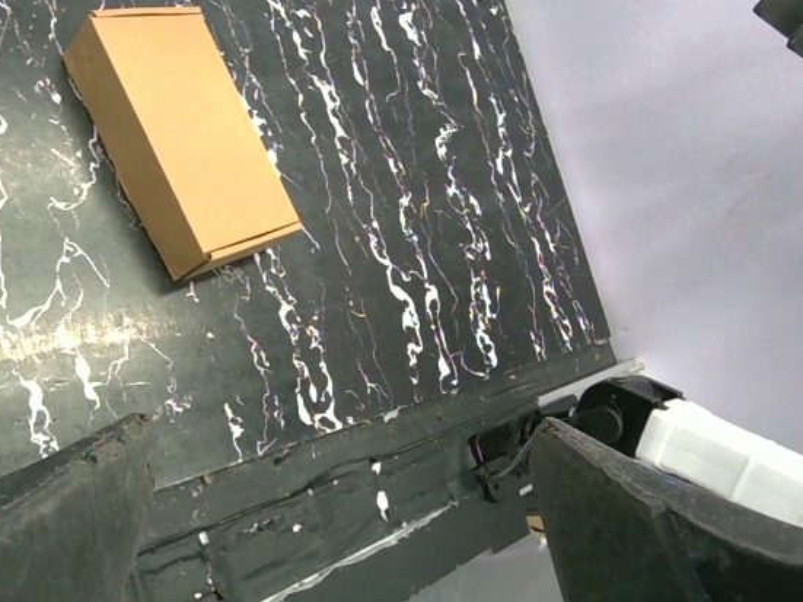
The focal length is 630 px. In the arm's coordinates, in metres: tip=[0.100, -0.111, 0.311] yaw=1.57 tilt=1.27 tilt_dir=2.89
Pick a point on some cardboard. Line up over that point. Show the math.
Cardboard: at (146, 66)
Spot straight below the gripper: (23, 500)
Offset right in the image ~ 0.022 m
Offset up in the image ~ 0.289 m
Image right, in the arm's axes = (cos(yaw), sin(yaw)) = (cos(1.57), sin(1.57)) = (0.001, 1.000)
Image up, in the arm's axes = (-sin(yaw), cos(yaw)) = (-1.000, 0.001)
Move = offset right * image right + offset up * image up = 0.022 * (0.001, 1.000) + 0.289 * (-1.000, 0.001) = (-0.289, 0.022) m
New position = tip + move = (0.100, -0.111) + (-0.289, 0.022) = (-0.189, -0.089) m
Length of the move = sqrt((-0.289)**2 + 0.022**2) = 0.290 m
Lined up already (within 0.02 m)? 0.290 >= 0.02, so no
